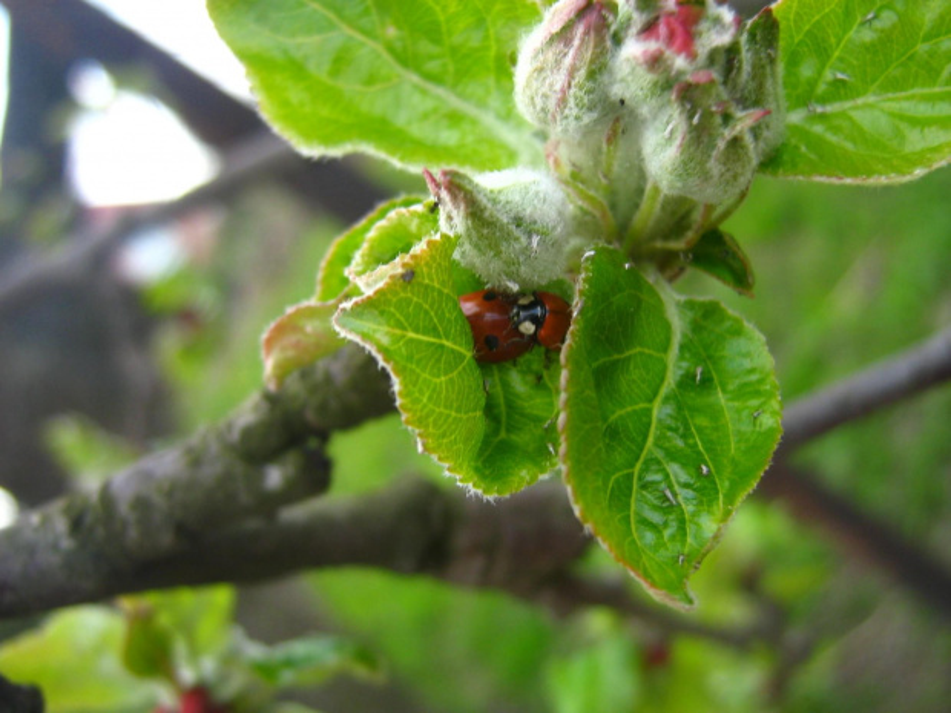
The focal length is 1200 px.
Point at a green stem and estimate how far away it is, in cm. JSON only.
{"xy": [643, 216], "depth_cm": 8.2}
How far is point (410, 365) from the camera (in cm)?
7.3
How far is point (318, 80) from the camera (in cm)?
9.1
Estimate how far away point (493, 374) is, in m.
0.082
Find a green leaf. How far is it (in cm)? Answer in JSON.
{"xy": [661, 420], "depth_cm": 7.9}
